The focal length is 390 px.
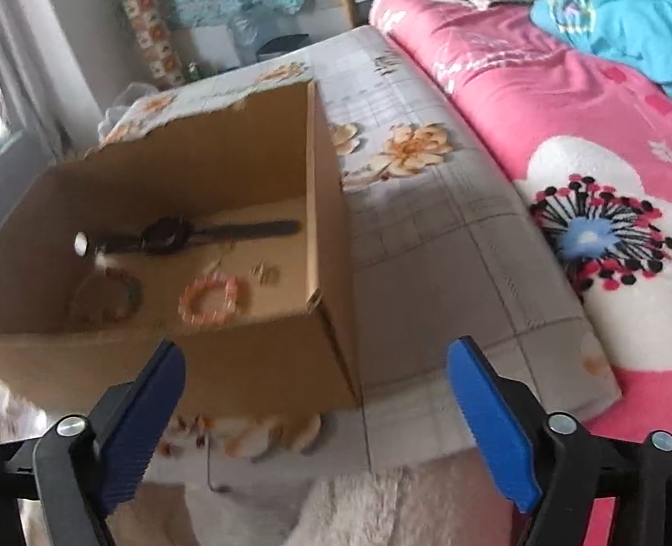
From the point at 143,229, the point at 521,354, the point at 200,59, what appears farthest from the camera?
the point at 200,59

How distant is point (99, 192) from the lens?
0.34 meters

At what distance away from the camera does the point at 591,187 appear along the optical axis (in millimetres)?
247

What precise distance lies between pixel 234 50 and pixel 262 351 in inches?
84.66

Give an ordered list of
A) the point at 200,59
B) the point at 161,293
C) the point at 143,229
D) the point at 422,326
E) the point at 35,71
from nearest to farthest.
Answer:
the point at 422,326 < the point at 161,293 < the point at 143,229 < the point at 35,71 < the point at 200,59

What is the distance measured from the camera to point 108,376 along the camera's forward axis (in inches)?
7.00

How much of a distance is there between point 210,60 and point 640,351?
2.37 metres

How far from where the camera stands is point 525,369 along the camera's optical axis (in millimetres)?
190

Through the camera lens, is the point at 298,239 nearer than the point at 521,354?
No

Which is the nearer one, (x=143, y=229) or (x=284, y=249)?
(x=284, y=249)

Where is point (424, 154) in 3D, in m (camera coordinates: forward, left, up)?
(0.341, -0.082, 0.107)

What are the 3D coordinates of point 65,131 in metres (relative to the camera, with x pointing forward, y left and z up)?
(1.620, 1.438, 0.731)

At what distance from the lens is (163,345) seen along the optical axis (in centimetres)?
9.8

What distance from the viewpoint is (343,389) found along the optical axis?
19.7 cm

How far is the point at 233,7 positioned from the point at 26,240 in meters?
2.05

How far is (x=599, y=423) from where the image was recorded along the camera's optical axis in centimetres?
16.9

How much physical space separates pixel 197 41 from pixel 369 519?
2353 millimetres

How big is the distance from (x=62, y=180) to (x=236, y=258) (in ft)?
0.72

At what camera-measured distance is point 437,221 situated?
0.938 ft

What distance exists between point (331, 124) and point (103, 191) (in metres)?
0.27

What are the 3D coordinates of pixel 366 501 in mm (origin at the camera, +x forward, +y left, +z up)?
(209, -20, -140)

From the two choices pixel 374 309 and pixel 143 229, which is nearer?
pixel 374 309

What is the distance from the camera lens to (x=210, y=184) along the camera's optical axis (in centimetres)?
34.7
